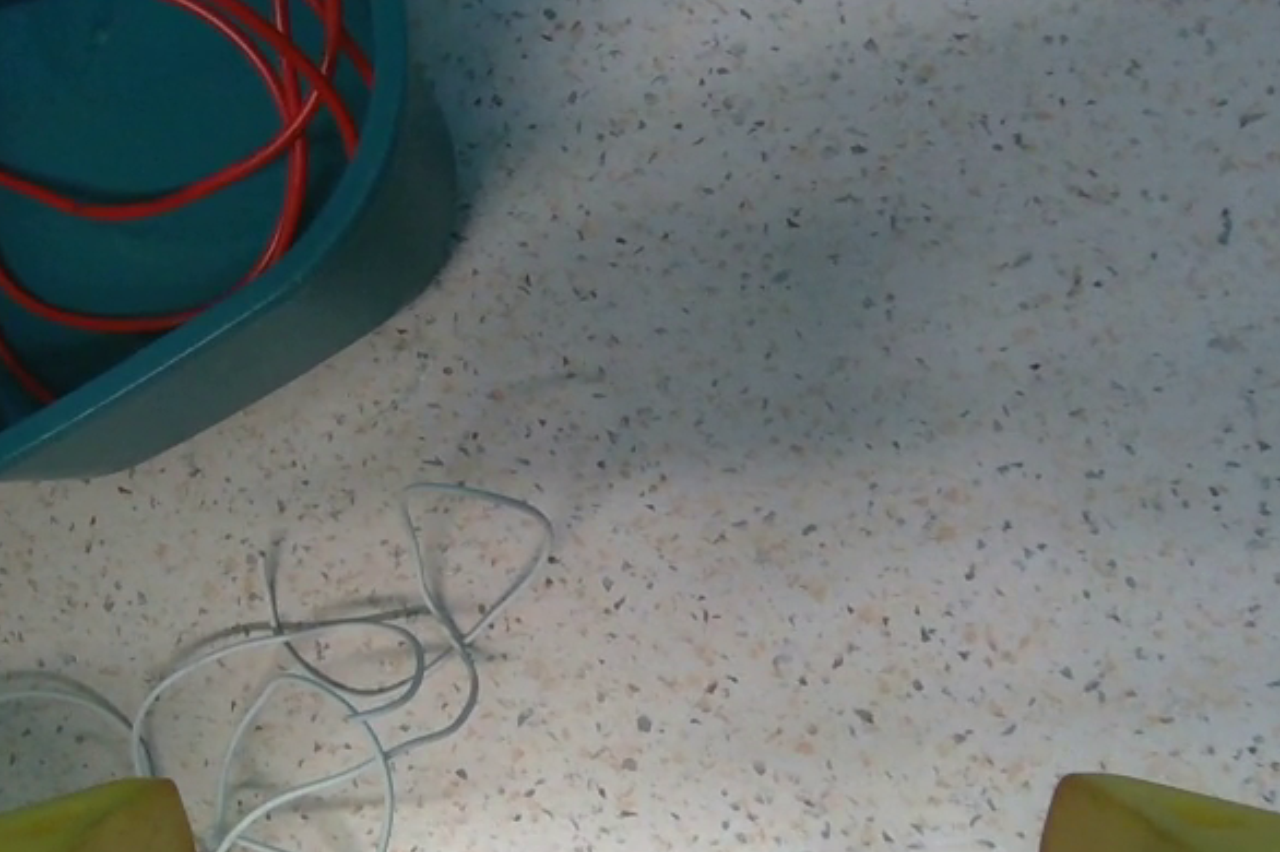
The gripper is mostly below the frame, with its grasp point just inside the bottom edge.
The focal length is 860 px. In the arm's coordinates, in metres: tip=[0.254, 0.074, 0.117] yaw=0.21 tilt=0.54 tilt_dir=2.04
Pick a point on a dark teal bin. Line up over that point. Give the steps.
Dark teal bin: pixel (372, 245)
Going straight down, the gripper lands at: (682, 682)
Gap right in the image ≈ -0.054 m
Gap up in the image ≈ 0.088 m
Image right, in the arm's axes = (cos(yaw), sin(yaw)) = (cos(0.21), sin(0.21)) = (0.978, 0.208)
Image up, in the arm's axes = (-sin(yaw), cos(yaw)) = (-0.208, 0.978)
Move = gap right * image right + gap up * image up = -0.054 * (0.978, 0.208) + 0.088 * (-0.208, 0.978) = (-0.071, 0.075) m
Target = tip + move = (0.254, 0.074) + (-0.071, 0.075) = (0.183, 0.149) m
Length of the move = sqrt((-0.071)^2 + 0.075^2) = 0.103 m
Lined up already (within 0.02 m)? 0.103 >= 0.02, so no
